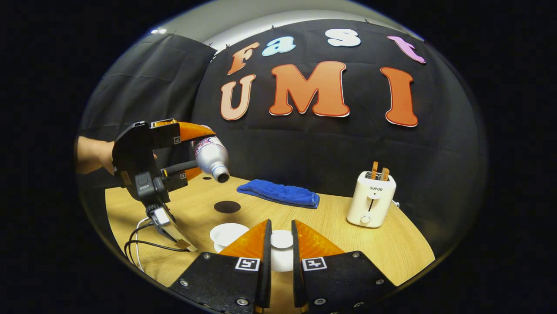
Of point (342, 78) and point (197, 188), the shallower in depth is point (342, 78).
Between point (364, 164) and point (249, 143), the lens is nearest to point (364, 164).
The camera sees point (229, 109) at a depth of 28.8 in.
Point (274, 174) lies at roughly 25.4 in from the camera.
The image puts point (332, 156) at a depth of 19.8 in.
